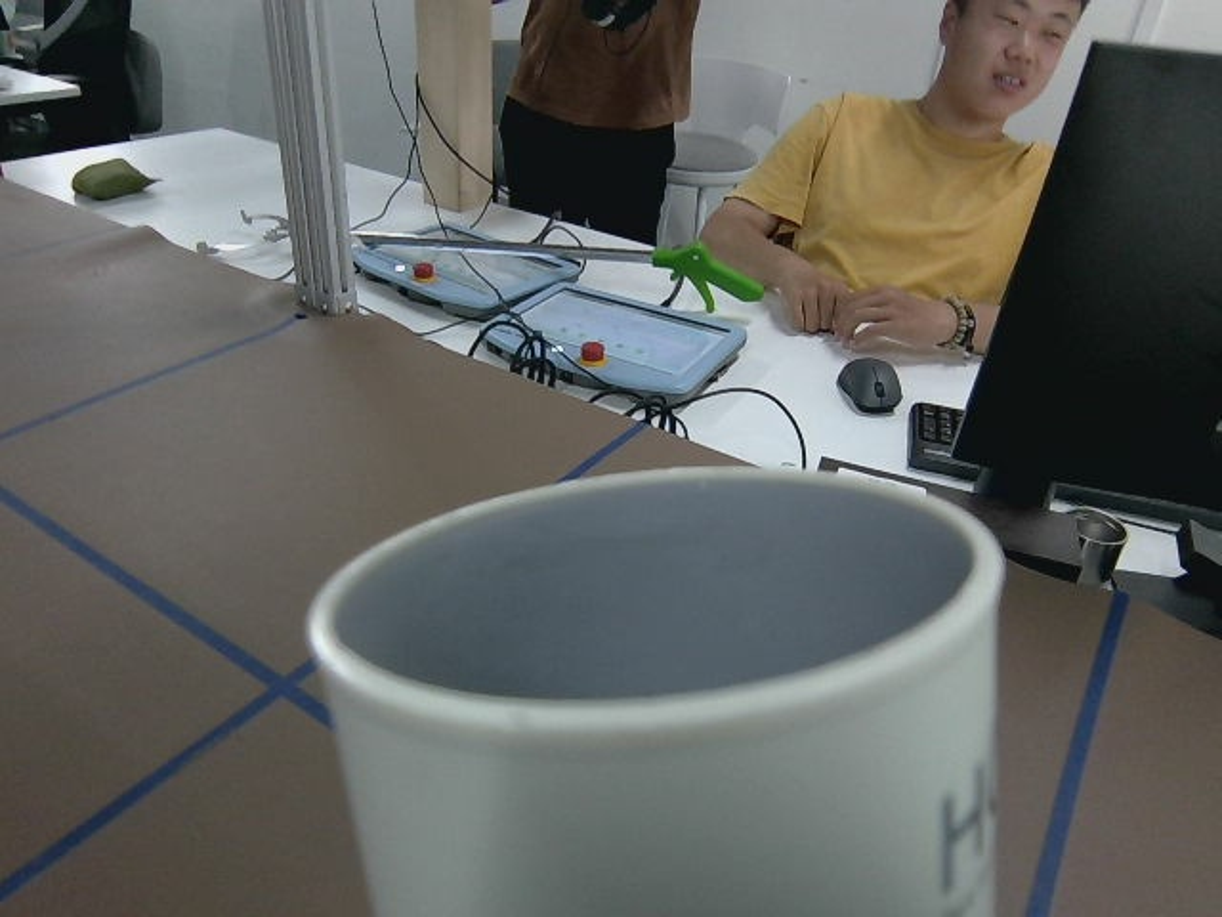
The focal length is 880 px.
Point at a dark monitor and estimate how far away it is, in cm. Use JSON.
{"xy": [1127, 285], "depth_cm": 61.5}
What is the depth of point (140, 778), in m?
0.458
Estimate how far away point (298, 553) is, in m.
0.621
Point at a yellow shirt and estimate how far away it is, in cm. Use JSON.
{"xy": [898, 193], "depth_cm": 138.4}
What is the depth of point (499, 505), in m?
0.145
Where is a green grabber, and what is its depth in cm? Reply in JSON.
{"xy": [699, 270], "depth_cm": 123.5}
